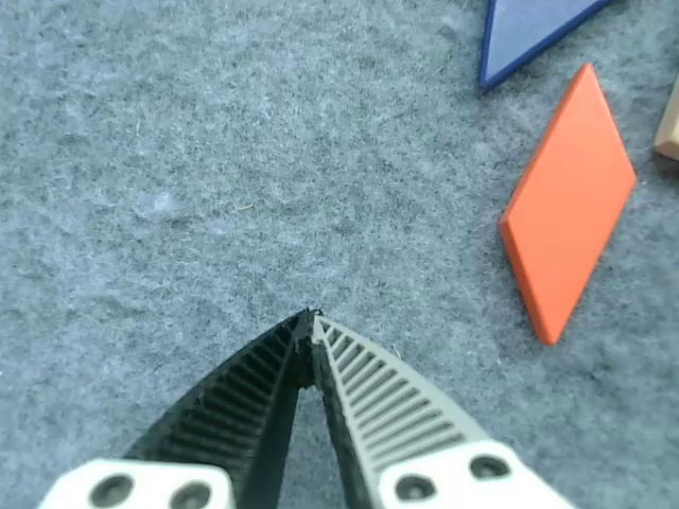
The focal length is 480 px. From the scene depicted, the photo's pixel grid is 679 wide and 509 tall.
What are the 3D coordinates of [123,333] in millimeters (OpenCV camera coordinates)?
(-61, 22, 137)

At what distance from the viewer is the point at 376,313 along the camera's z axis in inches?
5.25

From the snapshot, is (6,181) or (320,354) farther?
(6,181)

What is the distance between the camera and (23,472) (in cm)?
13.5

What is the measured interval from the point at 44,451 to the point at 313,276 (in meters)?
0.090

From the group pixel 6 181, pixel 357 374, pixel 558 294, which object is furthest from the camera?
pixel 6 181

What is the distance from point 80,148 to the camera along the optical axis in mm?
142

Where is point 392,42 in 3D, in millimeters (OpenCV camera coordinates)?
(15, -62, 139)

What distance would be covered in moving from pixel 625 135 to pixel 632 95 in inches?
0.45

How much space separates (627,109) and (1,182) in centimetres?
18.2

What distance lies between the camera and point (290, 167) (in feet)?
0.453

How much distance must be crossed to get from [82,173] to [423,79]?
0.103m

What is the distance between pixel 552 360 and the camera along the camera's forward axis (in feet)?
0.425

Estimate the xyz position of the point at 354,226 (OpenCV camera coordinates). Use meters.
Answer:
(0.004, -0.008, 0.136)

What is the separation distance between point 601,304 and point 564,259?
0.019 metres

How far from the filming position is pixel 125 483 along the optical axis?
0.071 metres

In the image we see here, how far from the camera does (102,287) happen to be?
0.138 meters

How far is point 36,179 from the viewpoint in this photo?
0.467 ft

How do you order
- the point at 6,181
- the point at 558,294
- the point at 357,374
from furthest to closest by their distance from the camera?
the point at 6,181 → the point at 558,294 → the point at 357,374

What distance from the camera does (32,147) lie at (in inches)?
5.63

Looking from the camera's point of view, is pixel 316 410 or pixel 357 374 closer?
pixel 357 374

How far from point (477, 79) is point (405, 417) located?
0.092 meters
